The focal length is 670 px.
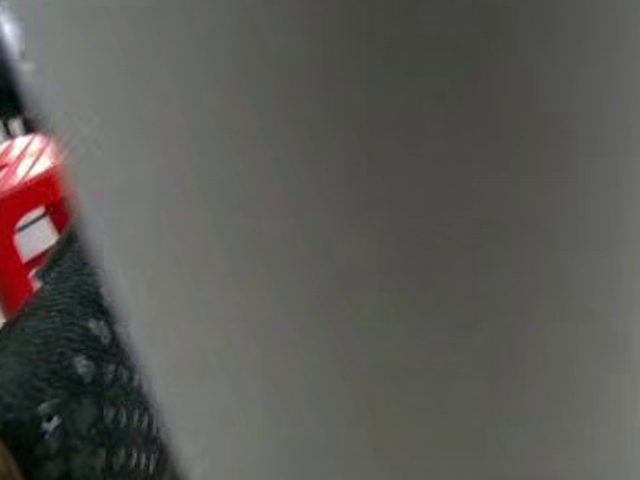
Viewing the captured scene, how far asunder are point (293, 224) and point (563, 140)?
0.022m

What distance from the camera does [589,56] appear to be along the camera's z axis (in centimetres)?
4.6

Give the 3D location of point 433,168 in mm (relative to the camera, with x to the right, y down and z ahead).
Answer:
(9, -5, 50)

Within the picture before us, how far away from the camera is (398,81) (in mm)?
48

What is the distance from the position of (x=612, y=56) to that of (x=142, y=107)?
3.7 cm

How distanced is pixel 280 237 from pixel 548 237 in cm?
2.2

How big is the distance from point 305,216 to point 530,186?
0.018m

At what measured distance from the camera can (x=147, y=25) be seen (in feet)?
0.169

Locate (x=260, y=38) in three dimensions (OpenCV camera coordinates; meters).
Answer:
(-0.004, -0.015, 0.049)

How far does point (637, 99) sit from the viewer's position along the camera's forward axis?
0.048m

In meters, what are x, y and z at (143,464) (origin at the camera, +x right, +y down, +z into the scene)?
(-0.018, 0.023, 0.073)

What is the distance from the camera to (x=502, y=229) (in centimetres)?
5.2

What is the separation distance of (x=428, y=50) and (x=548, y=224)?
0.055ft

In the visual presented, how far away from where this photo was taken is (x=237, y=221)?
56mm

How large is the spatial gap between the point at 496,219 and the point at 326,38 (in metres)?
0.019

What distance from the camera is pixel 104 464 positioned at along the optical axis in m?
0.067

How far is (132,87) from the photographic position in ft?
0.180

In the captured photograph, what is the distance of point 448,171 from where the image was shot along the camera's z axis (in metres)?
0.050
